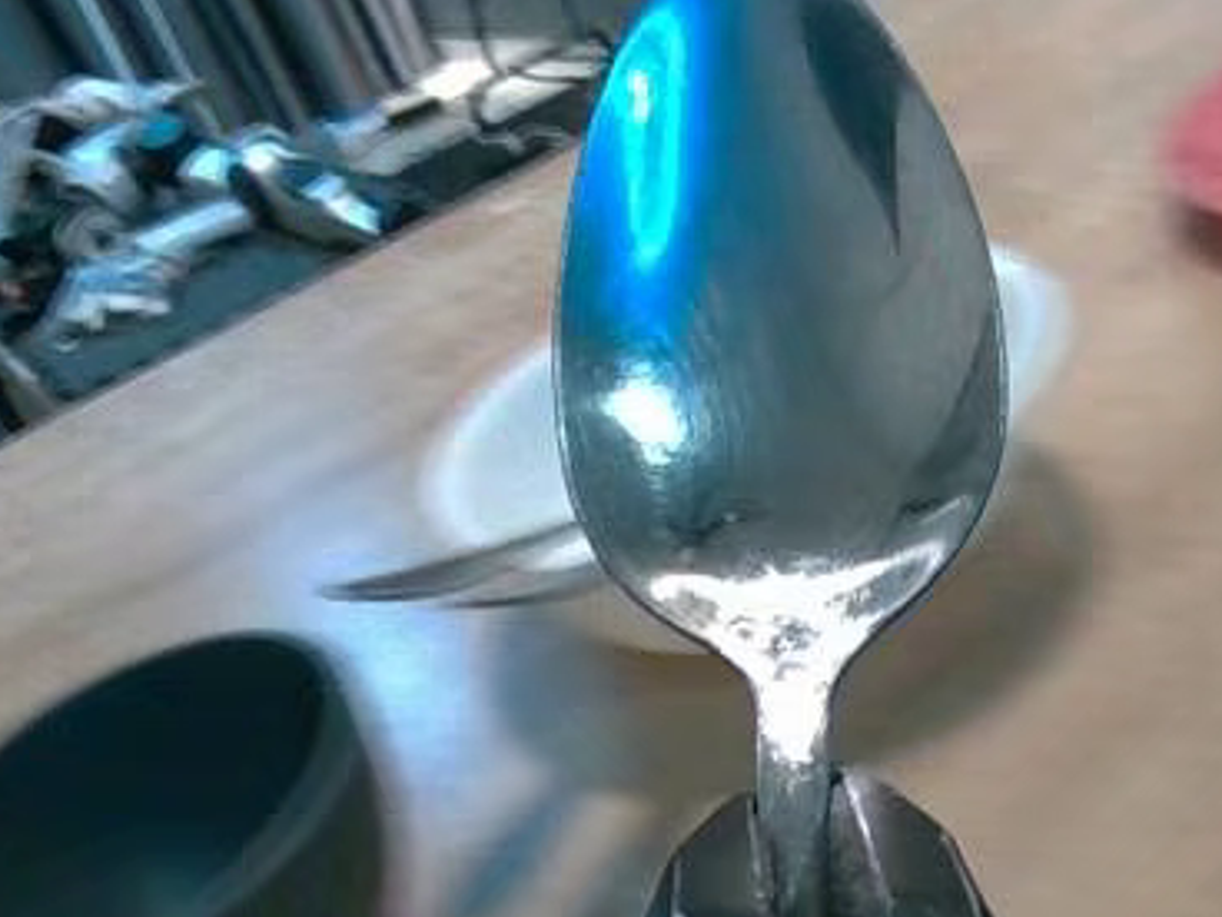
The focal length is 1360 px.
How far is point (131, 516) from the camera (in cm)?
50.7
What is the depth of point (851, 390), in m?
0.13
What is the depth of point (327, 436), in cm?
50.7
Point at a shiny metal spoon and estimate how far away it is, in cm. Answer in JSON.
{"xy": [782, 403], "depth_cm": 12.5}
